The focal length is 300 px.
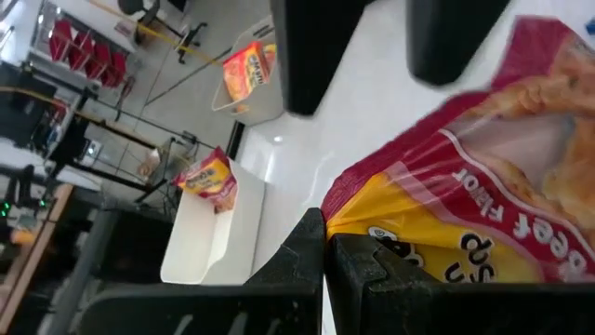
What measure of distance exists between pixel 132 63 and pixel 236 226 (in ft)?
22.184

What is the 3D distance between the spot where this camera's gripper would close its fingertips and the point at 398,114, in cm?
31.3

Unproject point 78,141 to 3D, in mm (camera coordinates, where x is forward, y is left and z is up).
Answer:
(2544, 1890, 243)

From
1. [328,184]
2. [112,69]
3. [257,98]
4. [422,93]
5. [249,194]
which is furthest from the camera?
[112,69]

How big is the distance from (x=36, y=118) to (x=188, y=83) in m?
1.760

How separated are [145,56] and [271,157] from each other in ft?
21.044

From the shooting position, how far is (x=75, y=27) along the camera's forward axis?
5.508 m

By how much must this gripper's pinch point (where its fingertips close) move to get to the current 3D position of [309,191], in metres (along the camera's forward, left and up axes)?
(0.334, -0.003, -0.011)

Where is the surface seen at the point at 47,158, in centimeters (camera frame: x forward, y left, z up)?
(239.8, 203.1, 9.5)

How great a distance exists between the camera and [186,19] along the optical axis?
4.880 meters

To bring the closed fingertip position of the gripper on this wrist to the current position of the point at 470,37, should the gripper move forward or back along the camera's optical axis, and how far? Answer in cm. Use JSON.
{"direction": "back", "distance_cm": 4.8}

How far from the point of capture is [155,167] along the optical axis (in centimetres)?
298.5

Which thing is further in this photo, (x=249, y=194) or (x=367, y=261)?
(x=249, y=194)

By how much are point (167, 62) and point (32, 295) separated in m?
3.770

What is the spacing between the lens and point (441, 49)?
0.202ft

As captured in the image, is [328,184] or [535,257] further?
[328,184]

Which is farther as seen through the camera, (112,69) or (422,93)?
(112,69)

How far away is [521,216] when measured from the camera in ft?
0.317

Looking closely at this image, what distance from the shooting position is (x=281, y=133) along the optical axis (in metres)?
0.550

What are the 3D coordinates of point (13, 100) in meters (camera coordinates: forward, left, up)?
(2.193, 2.108, 0.511)

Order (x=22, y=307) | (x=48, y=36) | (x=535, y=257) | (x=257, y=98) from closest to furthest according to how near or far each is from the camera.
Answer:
(x=535, y=257)
(x=257, y=98)
(x=22, y=307)
(x=48, y=36)

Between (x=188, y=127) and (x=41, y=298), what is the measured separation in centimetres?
189.0

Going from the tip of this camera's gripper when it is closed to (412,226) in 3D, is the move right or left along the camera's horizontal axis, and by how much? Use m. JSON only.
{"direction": "right", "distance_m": 0.025}

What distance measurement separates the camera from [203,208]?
0.558m

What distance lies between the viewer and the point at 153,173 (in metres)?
2.973

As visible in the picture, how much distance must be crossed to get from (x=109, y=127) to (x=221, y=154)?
2823 millimetres

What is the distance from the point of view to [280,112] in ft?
1.858
